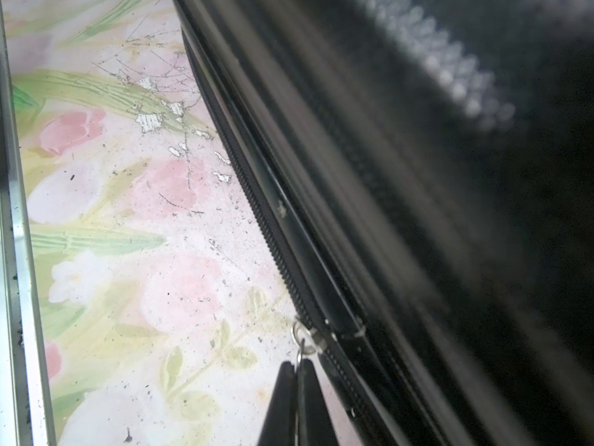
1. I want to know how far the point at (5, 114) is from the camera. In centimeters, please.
28.6 cm
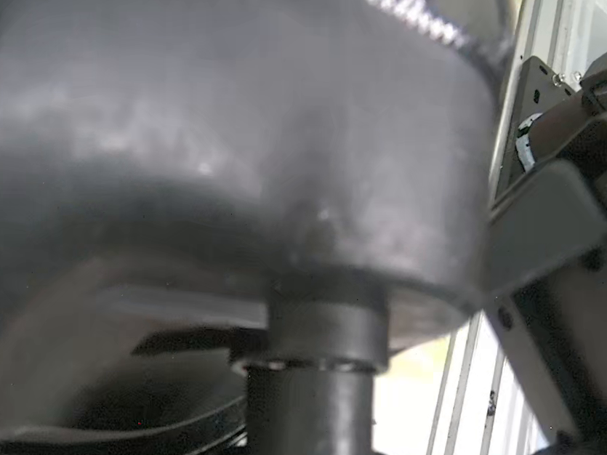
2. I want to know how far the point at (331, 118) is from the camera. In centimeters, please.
5.1 cm
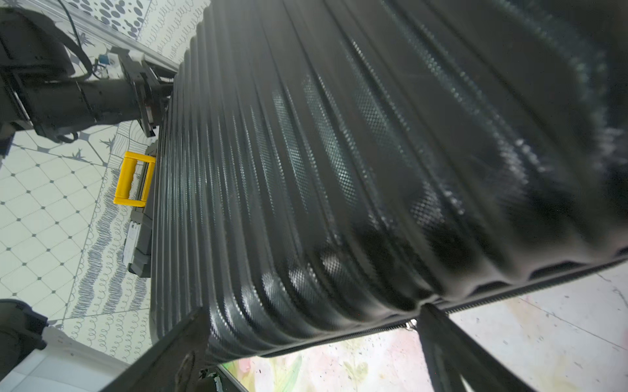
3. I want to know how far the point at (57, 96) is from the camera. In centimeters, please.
26.9 cm
